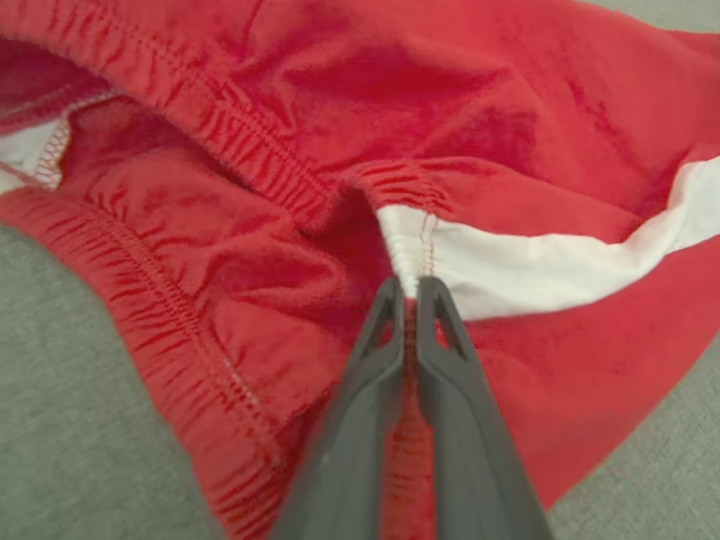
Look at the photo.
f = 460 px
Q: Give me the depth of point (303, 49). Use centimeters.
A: 12.5 cm
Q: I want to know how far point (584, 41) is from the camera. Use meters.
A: 0.175 m
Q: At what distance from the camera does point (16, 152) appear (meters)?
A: 0.130 m
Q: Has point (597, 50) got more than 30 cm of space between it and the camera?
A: No
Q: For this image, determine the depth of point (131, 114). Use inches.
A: 5.2 in
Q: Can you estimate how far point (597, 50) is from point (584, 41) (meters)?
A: 0.007 m
